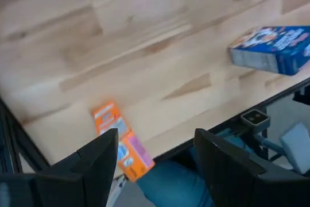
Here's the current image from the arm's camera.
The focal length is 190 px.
How far does the orange box at <122, 141> sit to either side of the jaws? Tell me briefly.
=> 3.5 centimetres to the left or so.
In the gripper's own frame, what's the up/down move from the current aim to the orange box at <122, 141>? Tell me briefly.
=> 6.5 centimetres down.
Depth to the orange box at <122, 141>, please. Tell me briefly.
=> 23.1 centimetres, roughly.
